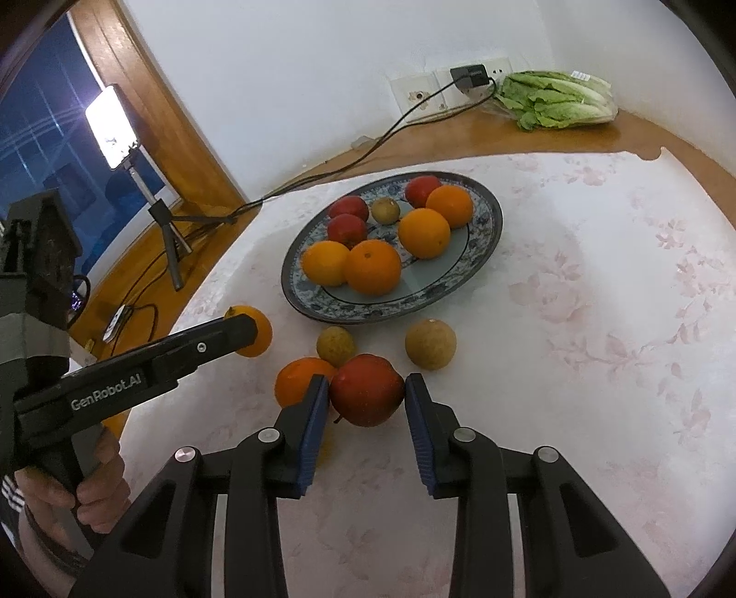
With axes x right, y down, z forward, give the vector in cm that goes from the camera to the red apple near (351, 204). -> (-1.4, -8.7, 22.4)
